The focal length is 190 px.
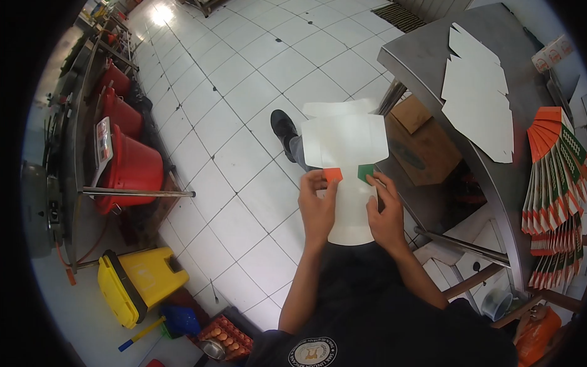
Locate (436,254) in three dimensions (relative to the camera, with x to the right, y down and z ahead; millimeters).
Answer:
(659, 341, 672)

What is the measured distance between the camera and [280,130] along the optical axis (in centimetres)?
87.1

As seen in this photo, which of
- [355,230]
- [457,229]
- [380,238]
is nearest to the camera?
[380,238]

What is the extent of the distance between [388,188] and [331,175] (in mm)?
118

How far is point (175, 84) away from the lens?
51.33 inches

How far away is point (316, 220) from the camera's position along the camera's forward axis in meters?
0.34

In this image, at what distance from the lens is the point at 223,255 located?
3.669 ft

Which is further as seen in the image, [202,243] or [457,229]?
[202,243]

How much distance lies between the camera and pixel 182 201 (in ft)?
3.88

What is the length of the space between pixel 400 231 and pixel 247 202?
0.90 m

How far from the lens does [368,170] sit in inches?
14.43

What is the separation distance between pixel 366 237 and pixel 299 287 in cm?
17.2

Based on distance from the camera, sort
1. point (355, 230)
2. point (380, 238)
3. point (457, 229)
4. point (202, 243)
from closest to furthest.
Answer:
point (380, 238)
point (355, 230)
point (457, 229)
point (202, 243)

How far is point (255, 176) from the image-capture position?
3.559 feet

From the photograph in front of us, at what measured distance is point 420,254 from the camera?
2.593 feet

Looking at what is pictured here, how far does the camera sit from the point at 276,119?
889 millimetres

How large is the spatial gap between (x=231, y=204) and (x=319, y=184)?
841 mm

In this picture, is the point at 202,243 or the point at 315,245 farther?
the point at 202,243

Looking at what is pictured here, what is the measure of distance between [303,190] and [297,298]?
0.22 metres

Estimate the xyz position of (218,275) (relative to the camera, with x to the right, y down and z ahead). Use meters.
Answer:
(-0.520, 0.608, 1.118)

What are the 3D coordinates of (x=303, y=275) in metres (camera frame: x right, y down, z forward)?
(0.016, 0.178, 0.343)

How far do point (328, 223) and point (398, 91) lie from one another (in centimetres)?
33.1

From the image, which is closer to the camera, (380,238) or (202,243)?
(380,238)
